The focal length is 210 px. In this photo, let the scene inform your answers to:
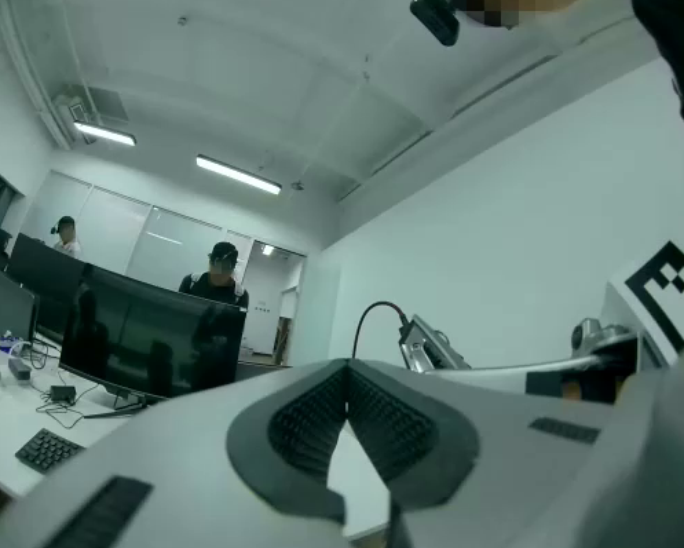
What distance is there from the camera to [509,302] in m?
0.962

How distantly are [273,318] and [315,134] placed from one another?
300.9 cm

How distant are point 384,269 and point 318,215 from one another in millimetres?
2104

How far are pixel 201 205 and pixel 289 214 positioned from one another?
1409mm

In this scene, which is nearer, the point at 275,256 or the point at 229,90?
the point at 229,90

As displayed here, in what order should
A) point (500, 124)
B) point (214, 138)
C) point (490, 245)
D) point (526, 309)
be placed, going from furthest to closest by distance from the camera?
point (214, 138), point (500, 124), point (490, 245), point (526, 309)

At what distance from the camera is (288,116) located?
2214mm

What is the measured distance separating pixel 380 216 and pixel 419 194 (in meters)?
0.551

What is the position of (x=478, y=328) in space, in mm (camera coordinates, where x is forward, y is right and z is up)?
(1098, 813, -338)

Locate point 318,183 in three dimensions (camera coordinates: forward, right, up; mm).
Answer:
(3513, -429, 1620)

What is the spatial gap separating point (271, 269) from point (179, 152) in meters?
2.533

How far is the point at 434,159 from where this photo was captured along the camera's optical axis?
1962mm

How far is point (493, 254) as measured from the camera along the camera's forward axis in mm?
1099

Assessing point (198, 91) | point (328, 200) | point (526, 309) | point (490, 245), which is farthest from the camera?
point (328, 200)

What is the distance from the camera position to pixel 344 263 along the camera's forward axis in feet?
8.785

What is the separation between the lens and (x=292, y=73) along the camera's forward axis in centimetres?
165.3

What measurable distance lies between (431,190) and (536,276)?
1.127 m

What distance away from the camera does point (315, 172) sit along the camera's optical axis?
3.245 metres

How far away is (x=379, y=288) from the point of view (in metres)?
1.982

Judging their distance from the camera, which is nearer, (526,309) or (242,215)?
(526,309)

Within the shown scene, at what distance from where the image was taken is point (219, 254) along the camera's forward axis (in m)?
1.189

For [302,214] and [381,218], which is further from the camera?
[302,214]

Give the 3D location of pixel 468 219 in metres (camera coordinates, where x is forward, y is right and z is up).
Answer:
(1.290, 0.894, 0.375)
